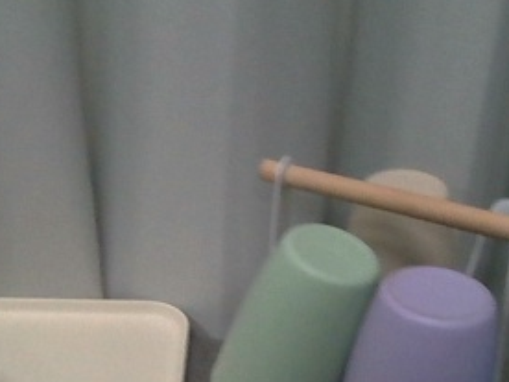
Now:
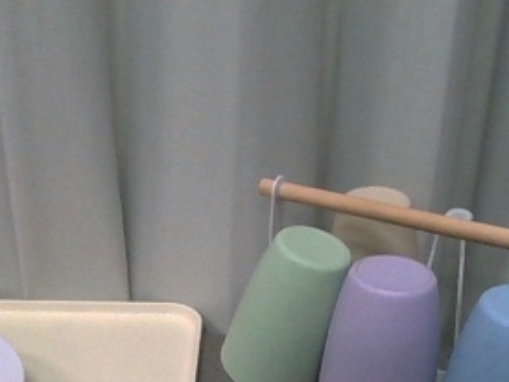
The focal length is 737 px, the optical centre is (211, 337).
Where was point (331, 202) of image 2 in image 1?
[350, 191]
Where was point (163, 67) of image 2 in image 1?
[140, 18]
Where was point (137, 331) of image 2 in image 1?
[112, 336]
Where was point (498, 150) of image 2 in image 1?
out of view
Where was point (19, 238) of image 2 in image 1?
out of view
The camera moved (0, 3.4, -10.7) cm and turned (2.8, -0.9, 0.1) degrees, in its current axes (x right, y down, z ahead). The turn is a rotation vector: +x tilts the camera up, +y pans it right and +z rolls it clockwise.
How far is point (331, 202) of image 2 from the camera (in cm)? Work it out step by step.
In image 1: (350, 191)
Lens distortion: small
Corrected for the turn = (350, 191) rotated by (-2.8, 0.9, -0.1) degrees = (361, 227)
Disparity in x = 361 - 331 = 30 px
Pixels from centre = 361 - 211 = 150 px
Depth = (focal length × move right - pixels from centre × move ahead) / disparity = (737 × 0 - 150 × (-10.7)) / 30 = (0 - (-1605)) / 30 = 1605 / 30 = 53.5 cm
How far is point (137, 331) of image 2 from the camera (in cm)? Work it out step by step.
In image 1: (112, 336)
Lens distortion: small
Corrected for the turn = (112, 336) rotated by (-2.8, 0.9, -0.1) degrees = (124, 372)
Disparity in y = 372 - 331 = 41 px
Pixels from centre = 372 - 337 = 35 px
Depth = (focal length × move down - pixels from centre × move ahead) / disparity = (737 × 3.4 - 35 × (-10.7)) / 41 = (2505.8 - (-374.5)) / 41 = 2880.3 / 41 = 70.3 cm
